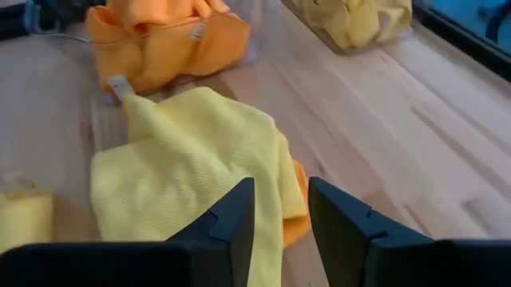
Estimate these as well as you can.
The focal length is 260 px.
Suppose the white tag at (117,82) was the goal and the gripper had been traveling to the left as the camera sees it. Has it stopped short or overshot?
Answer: Stopped short
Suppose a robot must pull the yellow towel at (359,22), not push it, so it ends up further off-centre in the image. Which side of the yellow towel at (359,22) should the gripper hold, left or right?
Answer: Right
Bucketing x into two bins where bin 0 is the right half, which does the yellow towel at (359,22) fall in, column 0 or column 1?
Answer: Column 0
